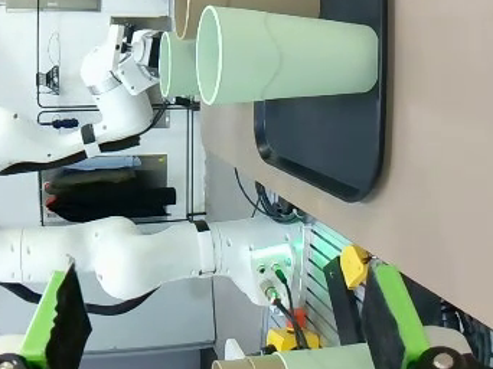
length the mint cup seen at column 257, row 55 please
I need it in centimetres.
It's 17.0 cm long.
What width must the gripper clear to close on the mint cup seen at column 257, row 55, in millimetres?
About 71 mm.
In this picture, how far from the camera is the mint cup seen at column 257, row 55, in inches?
I'd say 16.7 in.
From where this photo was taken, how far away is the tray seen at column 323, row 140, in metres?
Looks like 0.586 m.
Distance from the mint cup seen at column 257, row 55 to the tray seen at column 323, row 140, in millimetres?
Approximately 199 mm.
